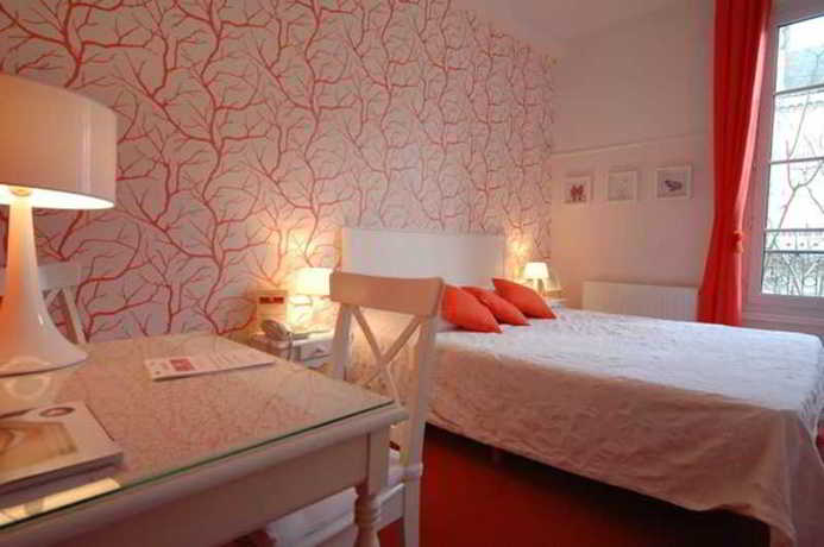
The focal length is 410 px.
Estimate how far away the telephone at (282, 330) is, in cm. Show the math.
Opposite edges: (261, 320), (306, 338)
Physical size across the line of sight ≈ 22.9 cm
Size in pixels = √((306 - 261)² + (338 - 320)²) = 48 px
Depth = focal length × physical size / size in pixels = 410 × 22.9 / 48 = 195.6 cm
